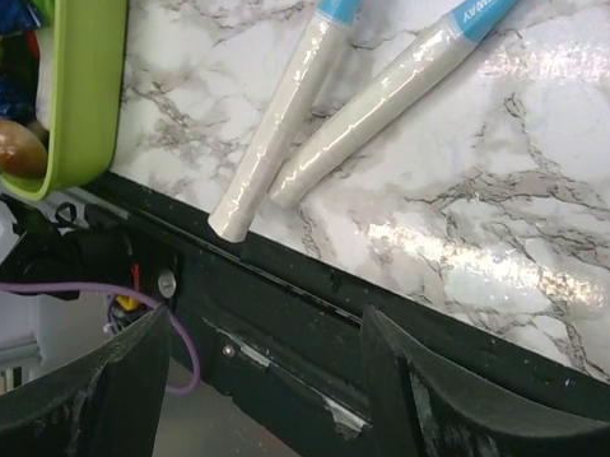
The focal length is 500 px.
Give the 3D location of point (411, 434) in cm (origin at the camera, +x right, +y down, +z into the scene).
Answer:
(2.0, 3.9, 9.3)

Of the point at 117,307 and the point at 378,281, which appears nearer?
the point at 378,281

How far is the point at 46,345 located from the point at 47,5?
50.0 cm

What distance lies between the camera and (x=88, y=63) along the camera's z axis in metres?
0.482

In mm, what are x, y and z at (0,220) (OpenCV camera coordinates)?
(-247, -6, 395)

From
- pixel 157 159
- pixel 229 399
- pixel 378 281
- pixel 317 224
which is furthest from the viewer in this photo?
pixel 157 159

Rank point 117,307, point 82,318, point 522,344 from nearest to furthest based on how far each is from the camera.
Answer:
point 522,344
point 117,307
point 82,318

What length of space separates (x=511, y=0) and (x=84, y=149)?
0.419 m

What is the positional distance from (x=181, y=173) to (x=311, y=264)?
17.2cm

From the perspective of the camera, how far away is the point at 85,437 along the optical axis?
0.083 m

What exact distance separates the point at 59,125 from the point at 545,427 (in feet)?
1.658

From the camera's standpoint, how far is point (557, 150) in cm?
25.8

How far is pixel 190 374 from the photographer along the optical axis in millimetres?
487

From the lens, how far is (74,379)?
9.0 centimetres

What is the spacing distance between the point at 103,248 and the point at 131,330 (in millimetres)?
409

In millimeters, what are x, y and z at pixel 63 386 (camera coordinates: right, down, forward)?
(-44, 29, 87)

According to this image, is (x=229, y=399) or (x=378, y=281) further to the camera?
(x=229, y=399)

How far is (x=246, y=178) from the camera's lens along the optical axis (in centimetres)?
34.0

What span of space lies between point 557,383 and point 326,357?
159 mm

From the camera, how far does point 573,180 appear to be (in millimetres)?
253

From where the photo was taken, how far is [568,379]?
10.28 inches

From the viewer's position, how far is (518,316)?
0.275 meters

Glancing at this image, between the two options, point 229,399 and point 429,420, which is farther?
point 229,399
